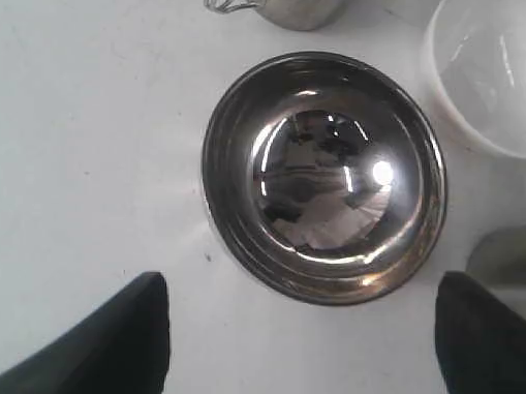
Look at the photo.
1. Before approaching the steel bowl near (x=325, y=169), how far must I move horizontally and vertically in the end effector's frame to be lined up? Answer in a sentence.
To center the steel bowl near (x=325, y=169) on the tool axis, the gripper moves 1.4cm to the right and 2.3cm down.
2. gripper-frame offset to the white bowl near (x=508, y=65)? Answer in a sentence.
The hand-frame displacement from the fingertips to the white bowl near (x=508, y=65) is 14.7cm to the right, 1.6cm up and 26.2cm forward.
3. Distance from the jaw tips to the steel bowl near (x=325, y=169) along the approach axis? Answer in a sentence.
The forward distance from the fingertips along the gripper's axis to the steel bowl near (x=325, y=169) is 15.7cm.
